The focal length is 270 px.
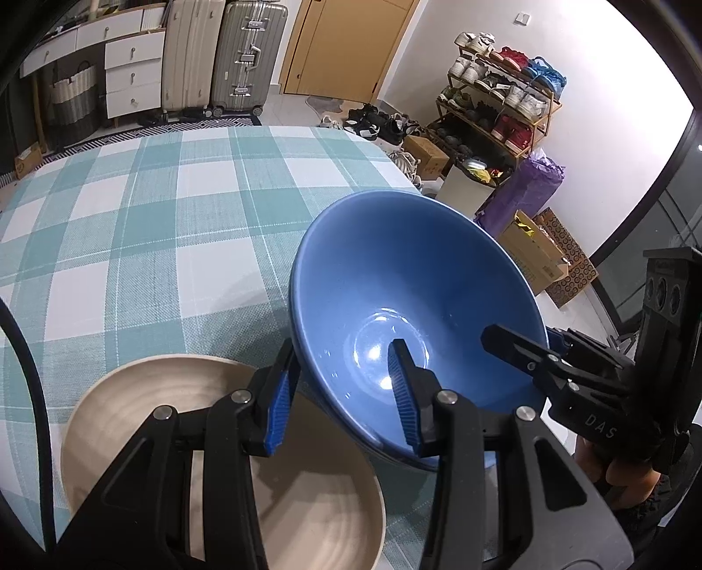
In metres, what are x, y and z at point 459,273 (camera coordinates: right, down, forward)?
(0.092, 0.001, 0.196)

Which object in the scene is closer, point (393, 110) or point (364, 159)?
point (364, 159)

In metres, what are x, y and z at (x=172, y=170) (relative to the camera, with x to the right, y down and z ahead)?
(-0.258, -0.155, 0.325)

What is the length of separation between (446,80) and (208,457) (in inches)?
107.72

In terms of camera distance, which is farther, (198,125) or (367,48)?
(367,48)

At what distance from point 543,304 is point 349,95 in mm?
2705

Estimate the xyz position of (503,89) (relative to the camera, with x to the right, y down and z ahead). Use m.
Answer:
(0.975, -1.117, 1.117)

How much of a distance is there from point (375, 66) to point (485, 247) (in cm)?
303.2

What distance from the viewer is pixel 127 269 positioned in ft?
0.703

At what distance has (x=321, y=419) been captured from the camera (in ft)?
0.531

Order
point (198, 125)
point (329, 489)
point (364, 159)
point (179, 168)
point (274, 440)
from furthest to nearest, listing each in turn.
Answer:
point (198, 125) → point (364, 159) → point (179, 168) → point (329, 489) → point (274, 440)

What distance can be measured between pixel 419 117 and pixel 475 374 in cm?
274.3

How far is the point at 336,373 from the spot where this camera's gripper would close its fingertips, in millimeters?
30

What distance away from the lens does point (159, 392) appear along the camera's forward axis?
0.465 feet

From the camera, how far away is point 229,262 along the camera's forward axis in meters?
0.266

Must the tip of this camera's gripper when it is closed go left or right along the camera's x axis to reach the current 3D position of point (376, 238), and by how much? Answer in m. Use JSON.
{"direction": "right", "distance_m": 0.023}

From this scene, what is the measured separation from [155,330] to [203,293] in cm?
6.2

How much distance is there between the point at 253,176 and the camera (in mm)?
368

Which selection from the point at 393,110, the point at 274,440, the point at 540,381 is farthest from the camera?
the point at 393,110

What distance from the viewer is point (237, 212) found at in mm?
314

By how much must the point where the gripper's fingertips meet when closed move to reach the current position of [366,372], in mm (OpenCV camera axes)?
(16, 31, 36)

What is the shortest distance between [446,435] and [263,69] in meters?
1.930

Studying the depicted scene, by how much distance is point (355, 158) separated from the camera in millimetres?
491

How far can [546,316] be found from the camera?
1295mm

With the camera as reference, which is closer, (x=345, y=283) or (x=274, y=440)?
(x=274, y=440)

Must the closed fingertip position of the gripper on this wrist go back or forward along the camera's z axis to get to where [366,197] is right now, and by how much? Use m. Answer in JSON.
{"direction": "forward", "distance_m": 0.032}

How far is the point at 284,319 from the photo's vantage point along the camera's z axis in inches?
9.76
